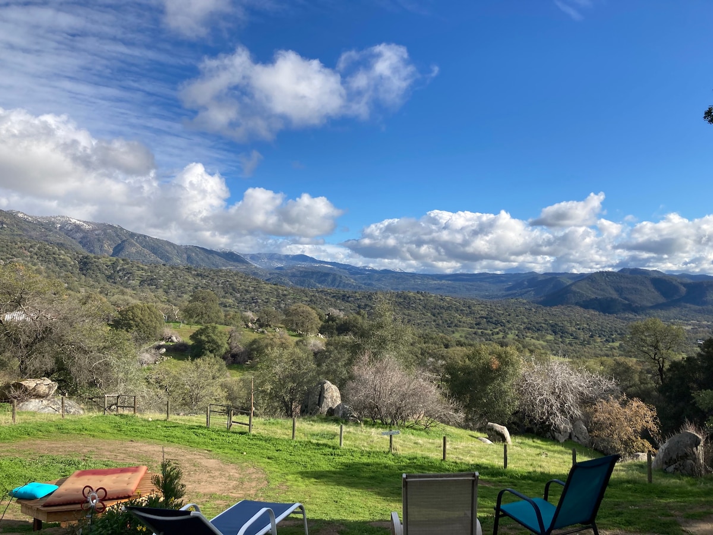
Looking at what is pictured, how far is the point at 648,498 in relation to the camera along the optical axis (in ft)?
25.1

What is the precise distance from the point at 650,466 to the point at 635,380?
2822 centimetres

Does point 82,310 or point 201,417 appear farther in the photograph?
point 82,310

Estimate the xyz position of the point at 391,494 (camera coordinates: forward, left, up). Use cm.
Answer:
(831, -72, -469)

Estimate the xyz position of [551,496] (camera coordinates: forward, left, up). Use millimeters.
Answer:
(8094, -3920, -4614)

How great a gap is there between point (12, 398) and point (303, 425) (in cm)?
1271

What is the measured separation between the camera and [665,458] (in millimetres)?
11477

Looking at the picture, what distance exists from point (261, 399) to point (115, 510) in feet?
97.2

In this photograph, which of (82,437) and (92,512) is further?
(82,437)

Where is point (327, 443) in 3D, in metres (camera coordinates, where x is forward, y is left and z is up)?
(13.11, 0.96, -5.73)

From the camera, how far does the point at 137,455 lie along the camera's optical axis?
33.8ft

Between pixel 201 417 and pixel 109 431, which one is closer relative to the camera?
pixel 109 431

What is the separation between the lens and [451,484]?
3467 millimetres

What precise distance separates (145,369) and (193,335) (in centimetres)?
2730

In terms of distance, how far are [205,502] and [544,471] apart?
30.4 ft

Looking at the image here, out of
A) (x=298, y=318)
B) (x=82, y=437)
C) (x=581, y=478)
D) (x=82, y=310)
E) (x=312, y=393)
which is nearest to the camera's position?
(x=581, y=478)

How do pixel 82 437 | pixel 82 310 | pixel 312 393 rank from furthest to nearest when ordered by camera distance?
pixel 312 393, pixel 82 310, pixel 82 437

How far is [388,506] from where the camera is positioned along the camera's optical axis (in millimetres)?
7102

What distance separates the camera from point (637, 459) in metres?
15.7

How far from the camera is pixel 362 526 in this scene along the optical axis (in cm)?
537

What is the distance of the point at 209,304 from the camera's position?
79.0 meters

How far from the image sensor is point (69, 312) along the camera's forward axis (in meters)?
20.7

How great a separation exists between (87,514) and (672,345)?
37383 mm
